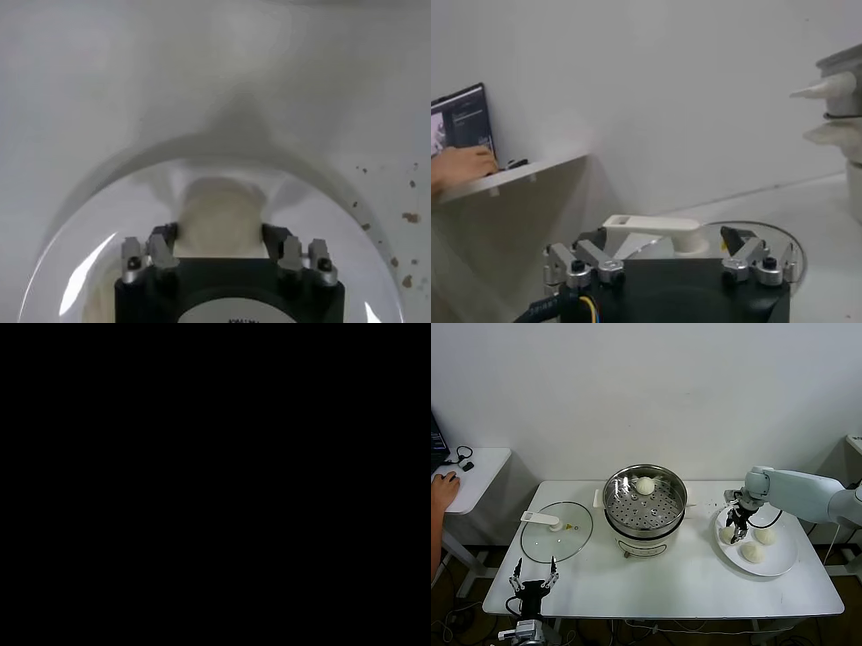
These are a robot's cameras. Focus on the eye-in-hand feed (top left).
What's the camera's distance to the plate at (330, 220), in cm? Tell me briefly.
23.9 centimetres or so.
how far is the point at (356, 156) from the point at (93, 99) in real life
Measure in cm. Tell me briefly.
Roughly 24.2 centimetres.
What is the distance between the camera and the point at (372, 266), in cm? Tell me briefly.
About 23.8 centimetres from the camera.
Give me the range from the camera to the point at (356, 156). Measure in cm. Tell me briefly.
26.0 centimetres, roughly.
